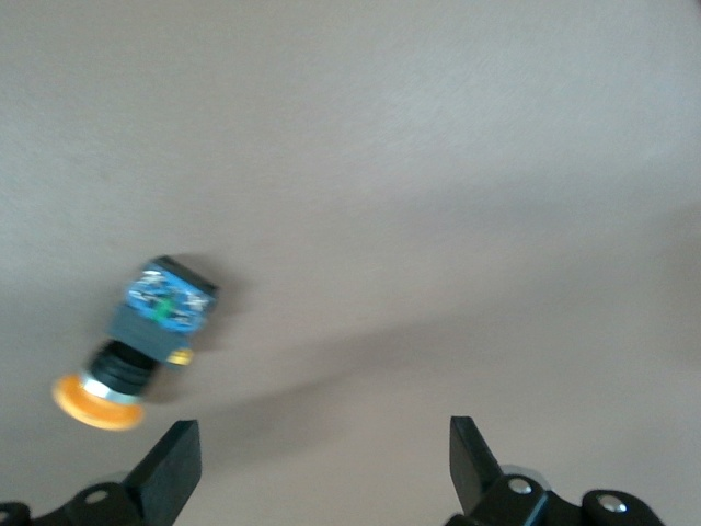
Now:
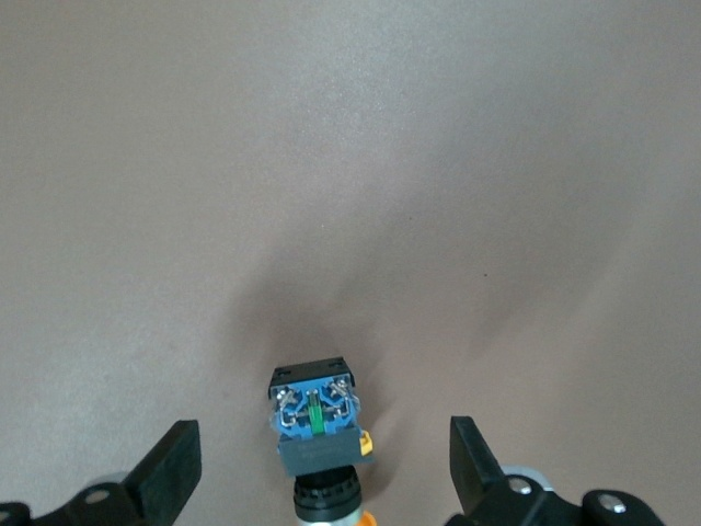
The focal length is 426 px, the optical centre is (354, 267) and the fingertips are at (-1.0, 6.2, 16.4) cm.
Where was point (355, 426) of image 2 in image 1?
[184, 338]
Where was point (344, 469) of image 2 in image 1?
[150, 361]
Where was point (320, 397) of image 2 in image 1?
[177, 297]
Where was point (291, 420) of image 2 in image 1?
[143, 296]
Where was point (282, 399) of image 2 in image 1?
[150, 276]
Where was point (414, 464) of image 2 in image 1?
[204, 402]
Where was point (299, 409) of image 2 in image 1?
[156, 293]
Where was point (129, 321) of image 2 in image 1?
[88, 131]
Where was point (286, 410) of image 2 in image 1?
[145, 286]
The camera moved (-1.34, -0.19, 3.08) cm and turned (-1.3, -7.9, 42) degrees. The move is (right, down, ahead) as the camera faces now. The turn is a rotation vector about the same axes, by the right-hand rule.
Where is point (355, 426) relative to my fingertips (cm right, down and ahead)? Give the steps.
In image 1: (184, 338)
Lens distortion: small
With the camera's turn undone = (184, 338) rotated by (1.3, 7.9, -42) degrees = (328, 398)
Disparity in y = 398 - 426 = -28 px
Pixels from centre = 398 - 267 = 131 px
Depth = (focal length · move down - pixels from centre · move ahead) / disparity = (426 · (-0.19) - 131 · 3.08) / (-28) = (-80.94 - 403.48) / (-28) = -484.42 / (-28) = 17.3 cm
Right of the camera = (x - centre x) · depth / focal length = (355 - 354) · 17.3 / 426 = 0.0 cm
Down from the camera = (y - centre y) · depth / focal length = (426 - 267) · 17.3 / 426 = 6.5 cm
Offset = (right, down, depth) - fingertips = (0.0, 6.5, 17.3) - (-1.0, 6.2, 16.4) = (1.0, 0.3, 0.9) cm
Between the fingers? maybe
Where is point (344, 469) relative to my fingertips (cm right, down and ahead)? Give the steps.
In image 1: (150, 361)
Lens distortion: small
With the camera's turn undone = (150, 361) rotated by (1.3, 7.9, -42) degrees = (319, 435)
Disparity in y = 435 - 469 = -34 px
Pixels from centre = 435 - 267 = 168 px
Depth = (focal length · move down - pixels from centre · move ahead) / disparity = (426 · (-0.19) - 168 · 3.08) / (-34) = (-80.94 - 517.44) / (-34) = -598.38 / (-34) = 17.6 cm
Right of the camera = (x - centre x) · depth / focal length = (344 - 354) · 17.6 / 426 = -0.4 cm
Down from the camera = (y - centre y) · depth / focal length = (469 - 267) · 17.6 / 426 = 8.3 cm
Offset = (right, down, depth) - fingertips = (-0.4, 8.3, 17.6) - (-1.0, 6.2, 16.4) = (0.6, 2.1, 1.2) cm
Between the fingers? no
